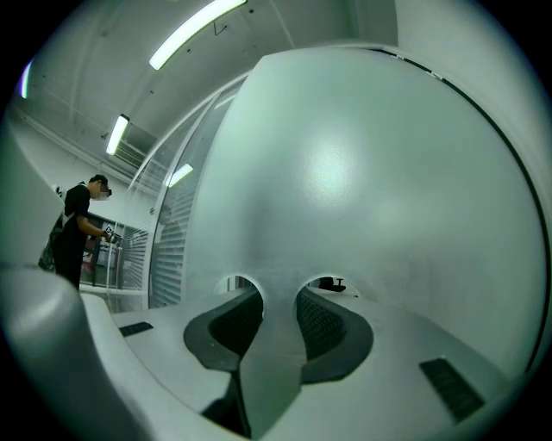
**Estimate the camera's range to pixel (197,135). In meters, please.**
0.52 m

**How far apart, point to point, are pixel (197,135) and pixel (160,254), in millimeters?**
564 mm

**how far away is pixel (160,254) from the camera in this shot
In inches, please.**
13 in

